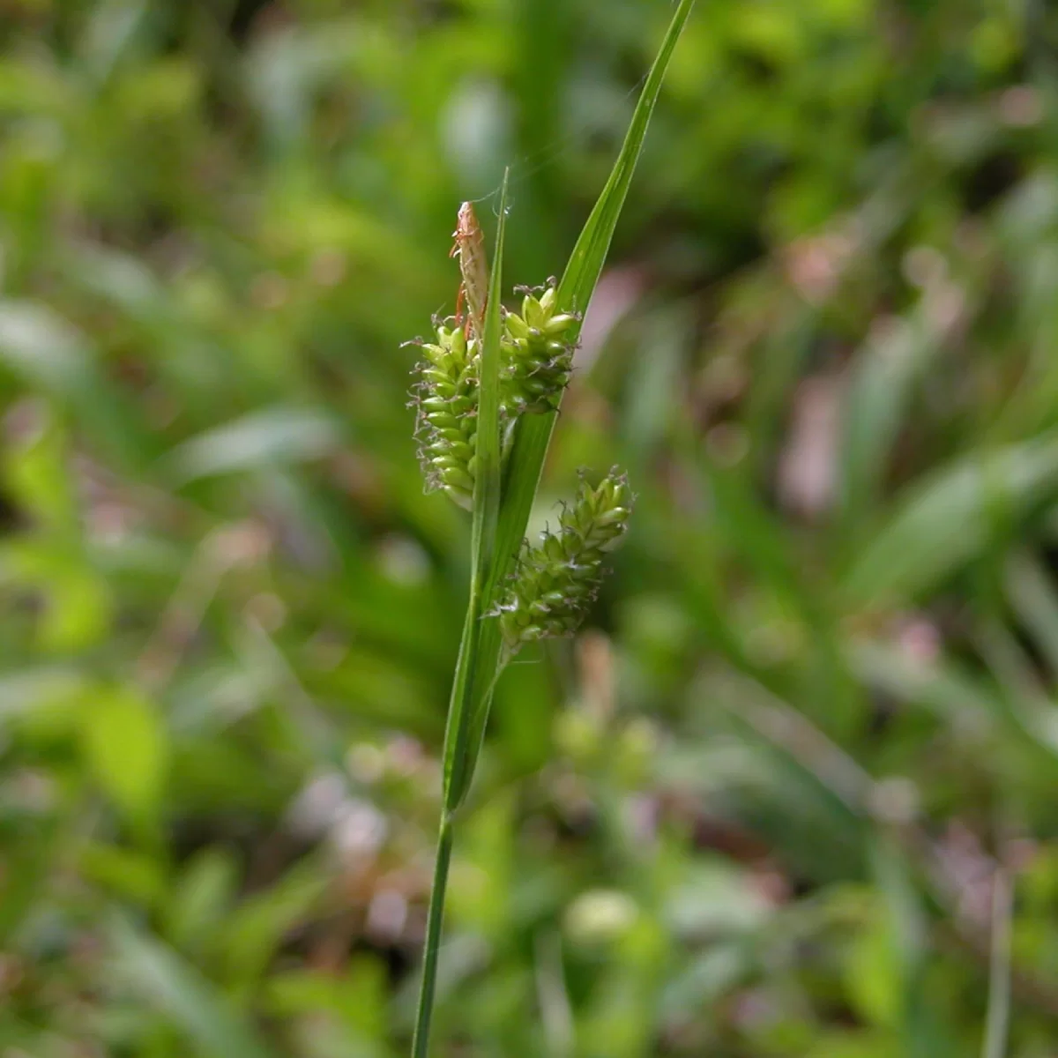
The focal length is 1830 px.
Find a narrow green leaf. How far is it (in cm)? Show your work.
Pixel: (481, 540)
Opposite edges: (450, 809), (502, 190)
Size in the image = sqrt((502 - 450)^2 + (809 - 190)^2) = 621 px
Real size: about 4.2 cm
Depth = focal length * real size / size in the image = 1830 * 4.2 / 621 = 12.4 cm
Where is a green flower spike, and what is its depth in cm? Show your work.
Pixel: (449, 412)
Opposite edges: (446, 321), (459, 504)
Size in the image = sqrt((459 - 446)^2 + (504 - 321)^2) = 183 px
Real size: about 1.2 cm
Depth = focal length * real size / size in the image = 1830 * 1.2 / 183 = 12.0 cm
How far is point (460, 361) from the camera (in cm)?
12.3
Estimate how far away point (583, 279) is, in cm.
12.3
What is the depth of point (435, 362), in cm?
12.3
